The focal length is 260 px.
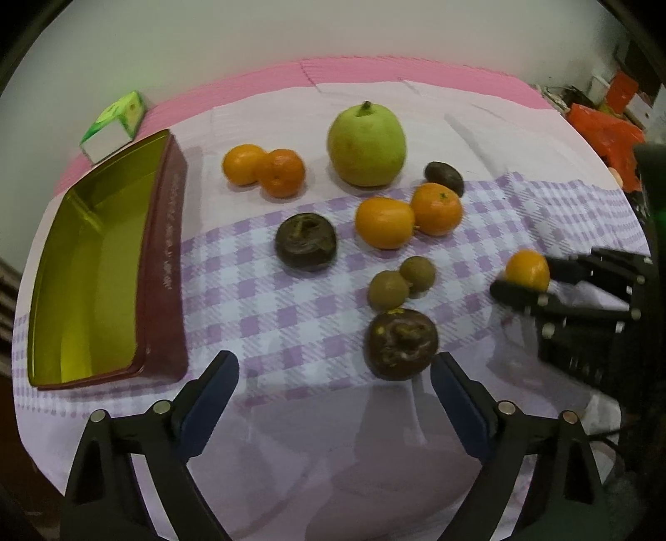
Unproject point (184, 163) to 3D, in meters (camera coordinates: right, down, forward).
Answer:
(-0.152, -0.121, 0.209)

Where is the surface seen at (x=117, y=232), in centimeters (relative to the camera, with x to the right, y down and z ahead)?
(-22.0, -5.1, 18.9)

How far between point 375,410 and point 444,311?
7.8cm

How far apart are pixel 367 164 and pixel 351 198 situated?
3.5 centimetres

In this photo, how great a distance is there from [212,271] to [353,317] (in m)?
0.104

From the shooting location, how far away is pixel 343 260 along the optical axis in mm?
172

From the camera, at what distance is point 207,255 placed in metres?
0.175

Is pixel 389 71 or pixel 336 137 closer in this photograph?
pixel 336 137

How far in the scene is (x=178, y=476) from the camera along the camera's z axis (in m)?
0.039

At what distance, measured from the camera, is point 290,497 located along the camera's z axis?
0.360ft

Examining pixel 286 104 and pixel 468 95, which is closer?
pixel 286 104

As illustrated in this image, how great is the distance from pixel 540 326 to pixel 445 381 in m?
0.064

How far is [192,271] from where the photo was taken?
17.0 cm

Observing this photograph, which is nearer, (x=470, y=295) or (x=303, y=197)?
(x=470, y=295)

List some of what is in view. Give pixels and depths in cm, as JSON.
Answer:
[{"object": "dark fruit", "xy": [402, 343], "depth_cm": 12.8}]

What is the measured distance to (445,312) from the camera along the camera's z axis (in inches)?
6.17

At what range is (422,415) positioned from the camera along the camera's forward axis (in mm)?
131

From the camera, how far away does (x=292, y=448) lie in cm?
12.3
